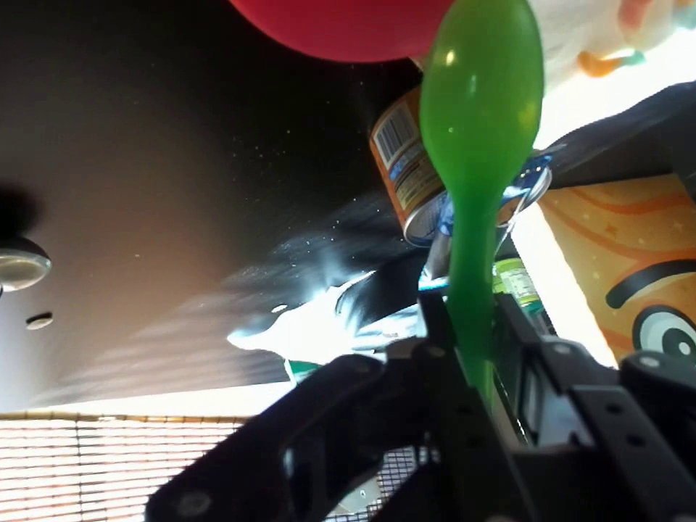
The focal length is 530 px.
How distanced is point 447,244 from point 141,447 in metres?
1.225

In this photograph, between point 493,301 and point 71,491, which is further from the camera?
point 71,491

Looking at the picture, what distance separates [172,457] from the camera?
4.376 ft

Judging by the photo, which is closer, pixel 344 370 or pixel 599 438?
pixel 599 438

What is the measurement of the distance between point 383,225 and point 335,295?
13.7 centimetres

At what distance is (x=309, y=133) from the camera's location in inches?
11.35

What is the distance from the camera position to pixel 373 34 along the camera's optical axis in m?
0.182

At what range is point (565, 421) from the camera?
0.101 m

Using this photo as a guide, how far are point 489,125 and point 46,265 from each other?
0.824ft

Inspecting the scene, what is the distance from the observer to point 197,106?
0.804ft

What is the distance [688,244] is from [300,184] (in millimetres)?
367

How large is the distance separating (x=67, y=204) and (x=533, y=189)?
0.238 meters

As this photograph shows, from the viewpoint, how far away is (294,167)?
31.3cm

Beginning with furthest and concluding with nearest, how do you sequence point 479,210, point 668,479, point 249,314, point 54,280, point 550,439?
point 249,314, point 54,280, point 479,210, point 550,439, point 668,479

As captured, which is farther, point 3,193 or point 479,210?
point 3,193

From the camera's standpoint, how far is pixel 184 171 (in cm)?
28.5

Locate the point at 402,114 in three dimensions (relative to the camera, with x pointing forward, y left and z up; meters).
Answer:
(0.275, -0.028, 0.076)

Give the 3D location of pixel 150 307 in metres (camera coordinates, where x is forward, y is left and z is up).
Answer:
(0.431, 0.156, -0.037)

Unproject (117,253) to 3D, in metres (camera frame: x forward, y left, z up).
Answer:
(0.340, 0.143, 0.005)

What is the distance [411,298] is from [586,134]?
0.202m

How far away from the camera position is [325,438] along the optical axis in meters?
0.102

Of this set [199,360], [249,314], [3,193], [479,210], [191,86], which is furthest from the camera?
[199,360]

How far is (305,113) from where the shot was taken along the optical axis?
271mm
